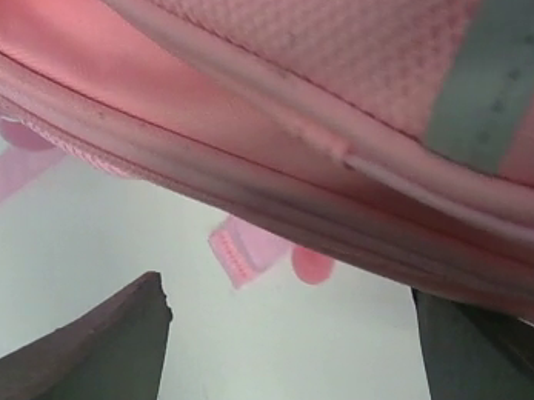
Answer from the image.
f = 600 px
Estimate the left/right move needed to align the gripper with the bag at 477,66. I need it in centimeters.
2.6 centimeters to the right
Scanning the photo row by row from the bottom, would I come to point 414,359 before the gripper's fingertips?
yes
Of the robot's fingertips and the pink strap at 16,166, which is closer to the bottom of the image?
the robot's fingertips
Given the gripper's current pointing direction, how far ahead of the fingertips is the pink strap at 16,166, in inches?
6.8 inches
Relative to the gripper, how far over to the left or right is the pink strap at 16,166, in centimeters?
17.0 centimeters to the left
